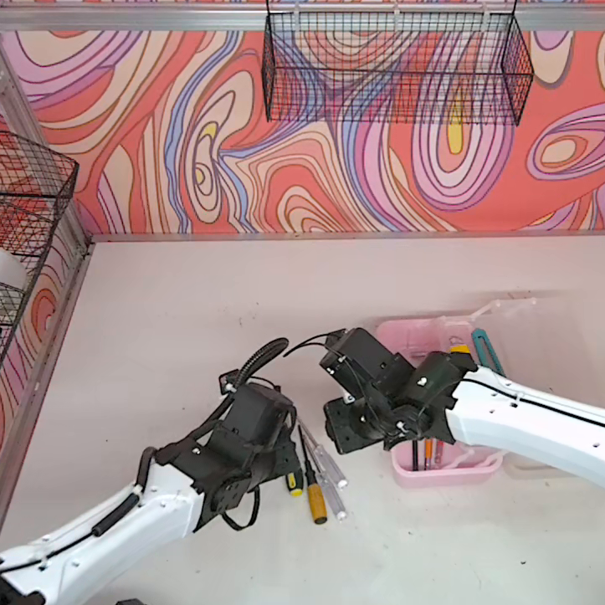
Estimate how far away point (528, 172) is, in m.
1.181
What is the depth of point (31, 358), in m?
1.092
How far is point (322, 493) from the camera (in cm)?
88.8
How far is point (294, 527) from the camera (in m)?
0.872
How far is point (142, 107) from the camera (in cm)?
106.1
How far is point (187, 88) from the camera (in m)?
1.038
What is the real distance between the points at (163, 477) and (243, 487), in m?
0.095
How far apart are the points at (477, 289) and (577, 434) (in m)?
0.659
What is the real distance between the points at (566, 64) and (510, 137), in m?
0.159
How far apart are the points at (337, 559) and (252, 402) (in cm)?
32.2
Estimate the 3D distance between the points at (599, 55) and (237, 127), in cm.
62.4
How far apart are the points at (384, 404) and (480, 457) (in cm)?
28.9
